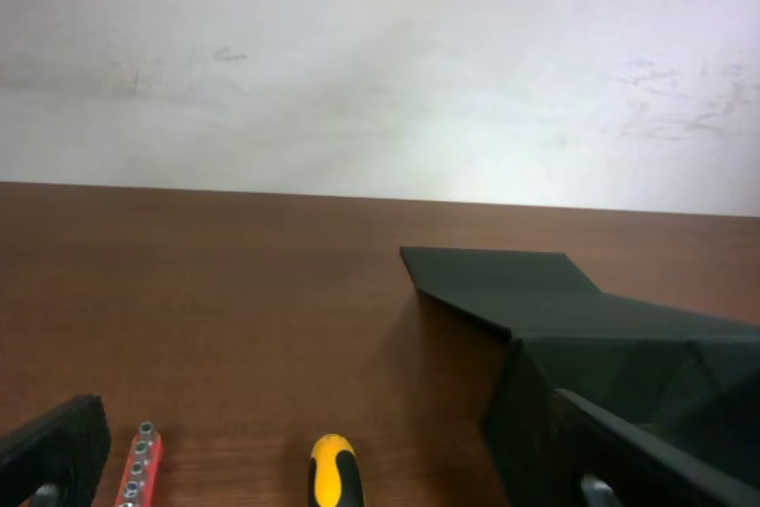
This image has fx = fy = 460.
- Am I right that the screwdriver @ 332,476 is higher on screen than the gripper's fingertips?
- No.
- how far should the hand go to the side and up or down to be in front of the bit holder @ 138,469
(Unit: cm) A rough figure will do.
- 10 cm to the left and 14 cm down.
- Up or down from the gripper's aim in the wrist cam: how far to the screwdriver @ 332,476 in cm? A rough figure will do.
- 14 cm down.
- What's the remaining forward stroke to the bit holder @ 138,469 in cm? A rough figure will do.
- 10 cm.
